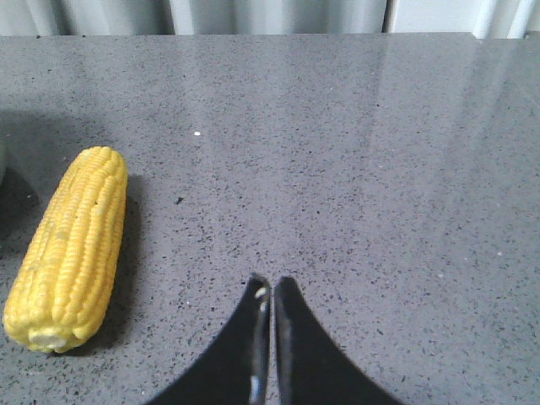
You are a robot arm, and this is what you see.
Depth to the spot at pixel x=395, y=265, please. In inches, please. 11.2 in.
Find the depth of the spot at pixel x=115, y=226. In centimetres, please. 27.4 cm.
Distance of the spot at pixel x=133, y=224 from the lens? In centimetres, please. 31.2 cm.
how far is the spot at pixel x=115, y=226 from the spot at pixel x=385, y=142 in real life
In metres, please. 0.254 m.
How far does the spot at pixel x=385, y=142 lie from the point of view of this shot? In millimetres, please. 396 mm.
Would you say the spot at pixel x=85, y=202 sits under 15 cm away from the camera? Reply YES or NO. NO.
